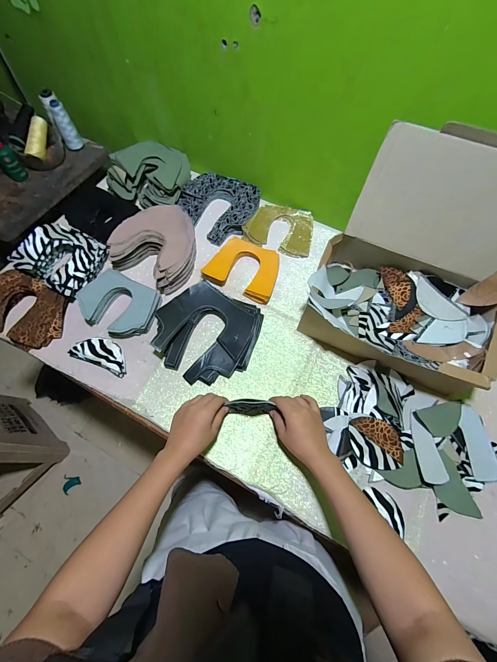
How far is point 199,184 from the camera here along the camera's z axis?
72.6 centimetres

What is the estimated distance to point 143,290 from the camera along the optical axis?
1.960ft

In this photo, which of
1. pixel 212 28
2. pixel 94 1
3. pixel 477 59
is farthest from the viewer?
pixel 94 1

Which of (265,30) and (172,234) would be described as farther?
(172,234)

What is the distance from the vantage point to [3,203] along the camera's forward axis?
722 mm

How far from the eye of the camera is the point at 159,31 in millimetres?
550

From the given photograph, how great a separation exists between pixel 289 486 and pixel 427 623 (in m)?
0.24

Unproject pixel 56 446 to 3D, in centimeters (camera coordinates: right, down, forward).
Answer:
(-69.7, 41.9, 105.0)

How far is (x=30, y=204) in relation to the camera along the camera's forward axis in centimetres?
72.0

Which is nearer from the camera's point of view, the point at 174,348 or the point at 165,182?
the point at 174,348

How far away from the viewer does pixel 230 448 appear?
1.670ft

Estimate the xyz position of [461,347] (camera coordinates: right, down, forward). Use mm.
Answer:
(397, 30, 540)

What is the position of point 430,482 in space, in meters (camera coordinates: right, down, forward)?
(0.294, 0.245, 0.468)

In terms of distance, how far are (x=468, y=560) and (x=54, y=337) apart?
811 mm

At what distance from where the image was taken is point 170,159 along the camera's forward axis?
27.99 inches

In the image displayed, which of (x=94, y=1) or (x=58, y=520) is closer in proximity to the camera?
(x=94, y=1)

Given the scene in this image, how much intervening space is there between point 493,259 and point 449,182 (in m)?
0.16

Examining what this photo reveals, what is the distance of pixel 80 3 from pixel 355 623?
3.795 ft

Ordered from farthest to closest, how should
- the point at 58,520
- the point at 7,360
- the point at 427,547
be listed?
1. the point at 7,360
2. the point at 58,520
3. the point at 427,547

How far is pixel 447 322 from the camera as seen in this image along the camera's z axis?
21.59 inches

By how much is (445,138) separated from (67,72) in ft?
2.91

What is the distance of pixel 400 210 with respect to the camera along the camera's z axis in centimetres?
53.3

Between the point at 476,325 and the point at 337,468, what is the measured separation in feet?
1.29
